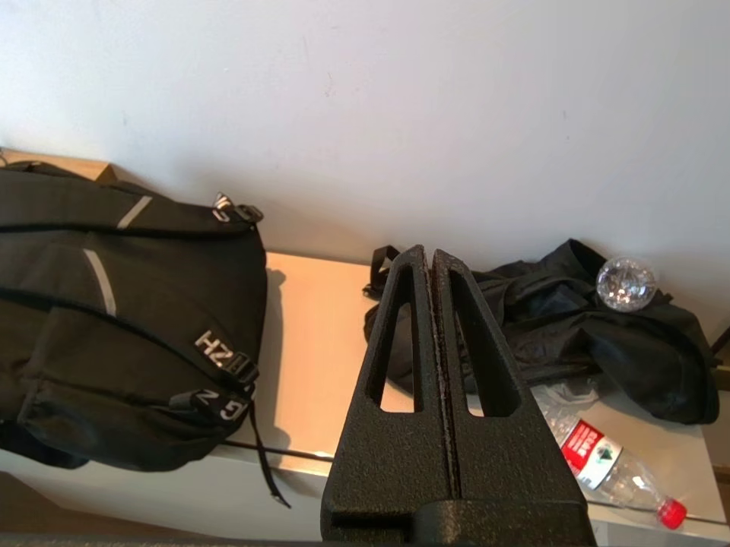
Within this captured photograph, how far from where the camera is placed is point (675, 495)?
1.994 ft

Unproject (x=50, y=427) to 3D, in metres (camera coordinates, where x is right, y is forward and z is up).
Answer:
(-0.289, 0.464, -0.142)

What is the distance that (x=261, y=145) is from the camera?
704 mm

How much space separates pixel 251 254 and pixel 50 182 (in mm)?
243

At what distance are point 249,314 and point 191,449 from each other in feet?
0.55

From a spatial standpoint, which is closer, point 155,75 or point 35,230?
point 35,230

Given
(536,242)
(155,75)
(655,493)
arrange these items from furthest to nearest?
(536,242), (155,75), (655,493)

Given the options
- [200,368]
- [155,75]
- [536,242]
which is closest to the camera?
[200,368]

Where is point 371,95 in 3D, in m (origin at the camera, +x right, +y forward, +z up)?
(0.009, 0.615, 0.221)

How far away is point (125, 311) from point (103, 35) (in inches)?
14.35

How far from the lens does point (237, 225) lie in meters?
0.68

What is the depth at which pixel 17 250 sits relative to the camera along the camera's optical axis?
506mm

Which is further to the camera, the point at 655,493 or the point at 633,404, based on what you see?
the point at 633,404

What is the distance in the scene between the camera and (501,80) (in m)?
0.57

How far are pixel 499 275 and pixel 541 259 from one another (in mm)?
73

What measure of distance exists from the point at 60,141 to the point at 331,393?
561 mm

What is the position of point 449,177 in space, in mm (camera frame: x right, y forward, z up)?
(118, 681, 133)

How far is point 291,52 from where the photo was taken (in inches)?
23.43

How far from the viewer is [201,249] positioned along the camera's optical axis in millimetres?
618

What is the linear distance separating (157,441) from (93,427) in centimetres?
5.8

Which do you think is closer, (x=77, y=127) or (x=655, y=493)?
(x=655, y=493)

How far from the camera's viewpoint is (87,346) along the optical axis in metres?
0.49

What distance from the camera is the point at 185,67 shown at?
637 millimetres
